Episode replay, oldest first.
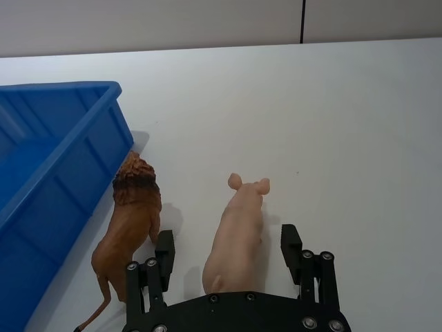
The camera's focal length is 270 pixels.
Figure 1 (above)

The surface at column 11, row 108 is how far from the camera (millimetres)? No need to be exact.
I'd estimate 323 mm.
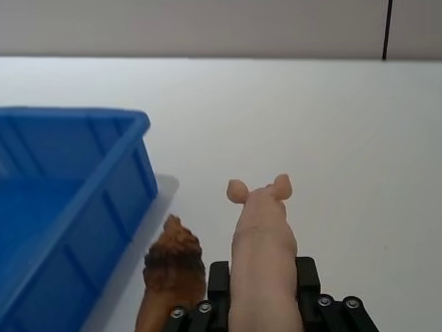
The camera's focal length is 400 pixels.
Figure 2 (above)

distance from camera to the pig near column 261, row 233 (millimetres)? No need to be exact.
Somewhere near 167 mm.
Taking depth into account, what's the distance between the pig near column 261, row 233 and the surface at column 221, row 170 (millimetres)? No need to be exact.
roughly 191 mm
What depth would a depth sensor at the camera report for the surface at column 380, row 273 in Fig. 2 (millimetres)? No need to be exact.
Its depth is about 252 mm.
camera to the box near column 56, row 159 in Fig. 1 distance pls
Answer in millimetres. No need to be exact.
205 mm or so.
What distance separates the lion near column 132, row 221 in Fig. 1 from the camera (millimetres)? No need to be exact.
Depth: 180 mm.
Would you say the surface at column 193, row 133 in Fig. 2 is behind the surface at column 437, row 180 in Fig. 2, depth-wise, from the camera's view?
Yes
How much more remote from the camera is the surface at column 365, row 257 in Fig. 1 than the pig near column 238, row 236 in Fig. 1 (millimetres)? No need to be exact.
by 33 mm
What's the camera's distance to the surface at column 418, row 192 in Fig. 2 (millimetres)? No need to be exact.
Close to 299 mm.
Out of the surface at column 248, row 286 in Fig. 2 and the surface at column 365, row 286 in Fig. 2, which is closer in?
The closer one is the surface at column 248, row 286 in Fig. 2.
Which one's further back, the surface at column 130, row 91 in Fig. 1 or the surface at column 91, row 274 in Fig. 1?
The more distant is the surface at column 130, row 91 in Fig. 1.
